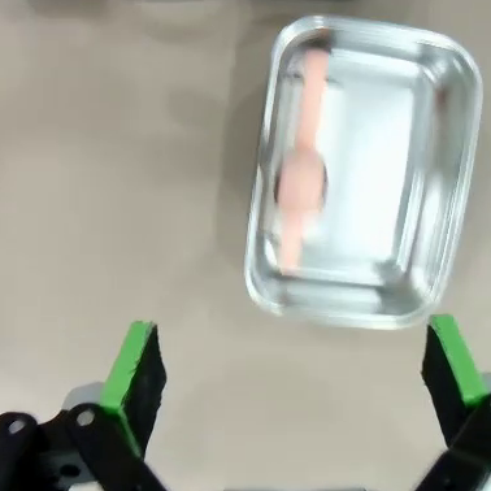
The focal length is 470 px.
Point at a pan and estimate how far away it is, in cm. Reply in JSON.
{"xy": [391, 140], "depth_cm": 32.8}
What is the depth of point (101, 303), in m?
0.35
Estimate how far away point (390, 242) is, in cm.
34.1
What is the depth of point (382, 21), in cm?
31.2
